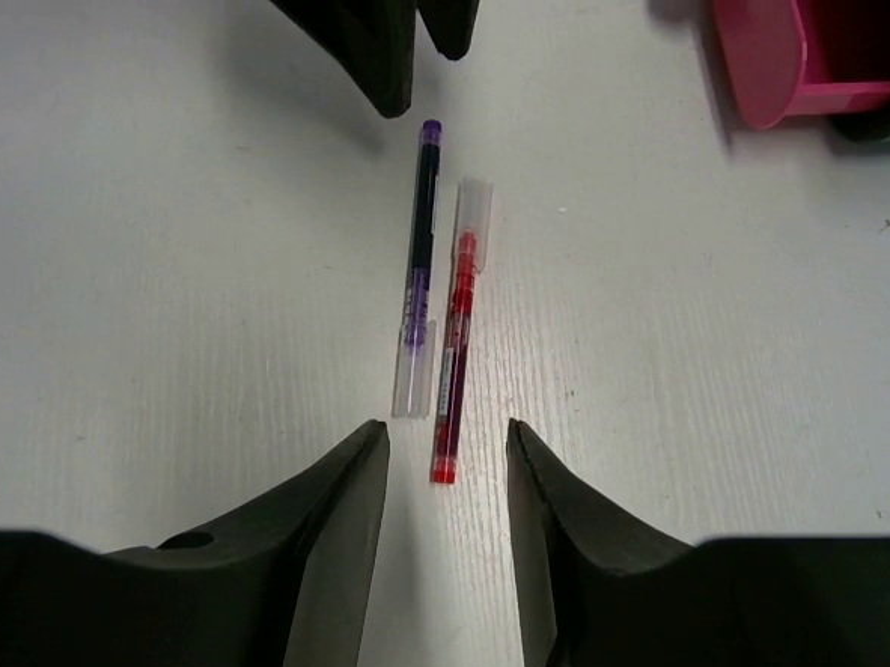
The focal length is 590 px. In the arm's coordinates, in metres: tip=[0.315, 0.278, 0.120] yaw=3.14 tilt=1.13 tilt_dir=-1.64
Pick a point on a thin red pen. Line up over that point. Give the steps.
Thin red pen: at (473, 217)
Going straight down, the gripper lands at: (419, 468)
Gap right in the image ≈ 0.022 m
Gap up in the image ≈ 0.115 m
Image right, in the arm's axes = (cos(yaw), sin(yaw)) = (cos(3.14), sin(3.14)) = (-1.000, 0.002)
Image up, in the arm's axes = (-sin(yaw), cos(yaw)) = (-0.002, -1.000)
Move = gap right × image right + gap up × image up = 0.022 × (-1.000, 0.002) + 0.115 × (-0.002, -1.000) = (-0.022, -0.115) m
Goal = tip + move = (0.315, 0.278) + (-0.022, -0.115) = (0.293, 0.163) m
Distance to move = √((-0.022)² + (-0.115)²) = 0.117 m
Lined up before the move (within 0.02 m)? 0.117 ≥ 0.02, so no
